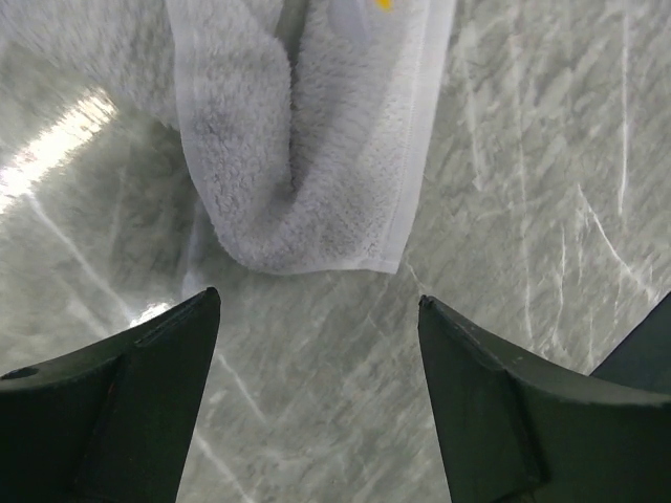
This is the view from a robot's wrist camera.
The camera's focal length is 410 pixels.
Between pixel (280, 474) and pixel (208, 97), the one lying at greater depth is pixel (280, 474).
The z-distance from the camera to pixel (100, 200) is 0.151 m.
Between pixel (476, 165) and pixel (217, 50), the more distant from the lens is pixel (476, 165).
The real-world distance between pixel (232, 128) and pixel (280, 474) is approximately 0.189 m.
From where the picture was taken, pixel (232, 128) is about 0.124 m away.
The camera sees pixel (592, 90) at a depth of 0.222 m.
